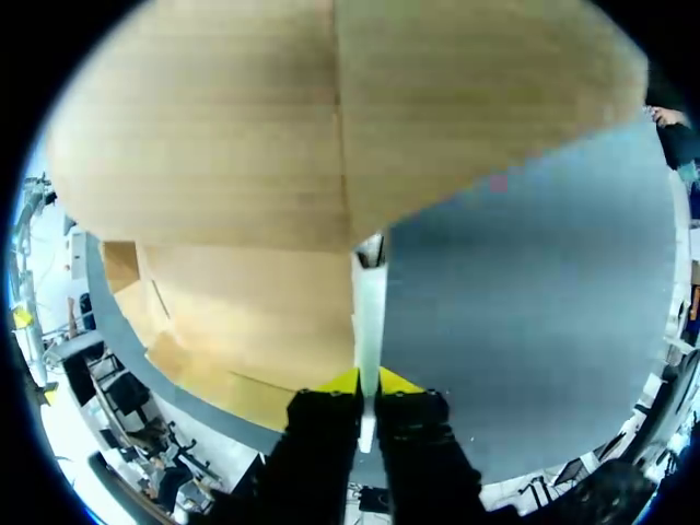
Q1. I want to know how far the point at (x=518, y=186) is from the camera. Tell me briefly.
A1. Looks like 11.9 cm.

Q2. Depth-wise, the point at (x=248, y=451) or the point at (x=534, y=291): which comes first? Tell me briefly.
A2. Looks like the point at (x=534, y=291).

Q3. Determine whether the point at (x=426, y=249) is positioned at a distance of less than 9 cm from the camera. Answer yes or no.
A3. no

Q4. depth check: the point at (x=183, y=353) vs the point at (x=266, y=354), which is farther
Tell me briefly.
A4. The point at (x=183, y=353).

